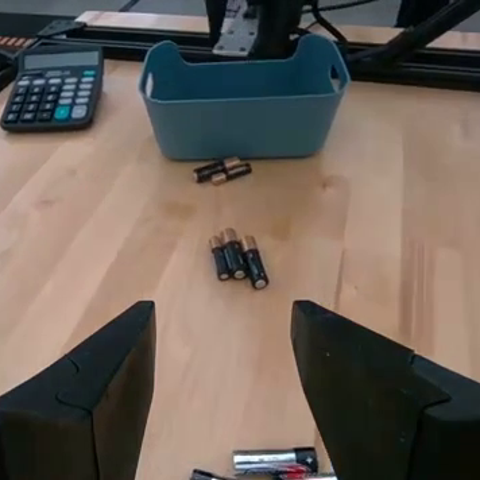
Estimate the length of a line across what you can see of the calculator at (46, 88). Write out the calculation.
Actual size ≈ 11.9 cm
Edges: (12, 88), (100, 88)
Apparent size = 100 - 12 = 88 px
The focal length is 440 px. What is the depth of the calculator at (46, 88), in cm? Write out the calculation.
Depth = focal length × actual size / apparent size = 440 × 11.9 / 88 = 59.5 cm
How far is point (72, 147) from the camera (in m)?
0.514
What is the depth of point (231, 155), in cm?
47.0
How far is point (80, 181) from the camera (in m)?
0.468
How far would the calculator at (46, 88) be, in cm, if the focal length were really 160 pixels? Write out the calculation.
Depth = focal length × actual size / apparent size = 160 × 11.9 / 88 = 21.6 cm
